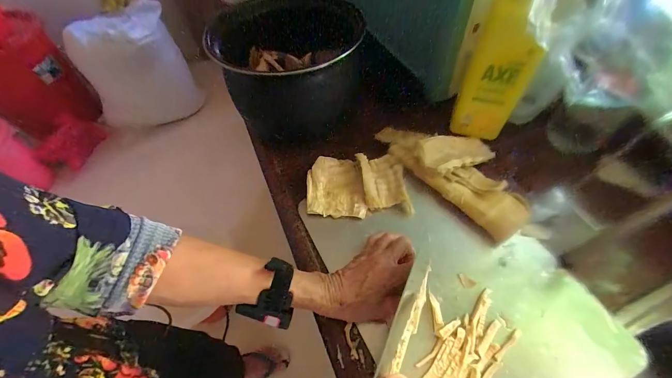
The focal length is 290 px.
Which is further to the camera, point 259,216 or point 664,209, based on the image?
point 259,216

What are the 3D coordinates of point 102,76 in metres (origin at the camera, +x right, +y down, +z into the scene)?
(-1.099, -0.529, 1.364)

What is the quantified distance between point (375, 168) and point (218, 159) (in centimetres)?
165.9

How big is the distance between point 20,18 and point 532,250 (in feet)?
6.725

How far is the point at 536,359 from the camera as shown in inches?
13.07

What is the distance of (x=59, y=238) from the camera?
20.9 centimetres

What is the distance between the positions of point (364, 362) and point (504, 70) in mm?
463

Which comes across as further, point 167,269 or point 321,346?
point 321,346

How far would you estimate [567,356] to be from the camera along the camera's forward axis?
1.094 ft

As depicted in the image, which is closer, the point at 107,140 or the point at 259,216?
the point at 107,140

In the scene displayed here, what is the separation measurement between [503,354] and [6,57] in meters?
2.103

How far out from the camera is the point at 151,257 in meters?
0.261

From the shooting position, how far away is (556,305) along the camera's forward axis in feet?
1.201

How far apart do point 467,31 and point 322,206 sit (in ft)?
1.304

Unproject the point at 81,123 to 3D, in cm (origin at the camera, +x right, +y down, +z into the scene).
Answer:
(-132.4, -34.0, 150.7)

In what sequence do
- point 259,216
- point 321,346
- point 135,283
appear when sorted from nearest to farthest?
point 135,283
point 321,346
point 259,216

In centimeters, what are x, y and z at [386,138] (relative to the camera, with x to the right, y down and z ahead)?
(9.1, -9.2, 52.6)

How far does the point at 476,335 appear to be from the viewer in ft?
1.132

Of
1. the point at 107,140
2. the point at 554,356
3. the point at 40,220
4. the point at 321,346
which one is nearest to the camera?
the point at 40,220

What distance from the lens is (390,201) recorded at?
1.470 ft

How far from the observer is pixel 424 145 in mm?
471

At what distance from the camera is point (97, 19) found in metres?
1.253

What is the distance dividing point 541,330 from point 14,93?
2.141 m
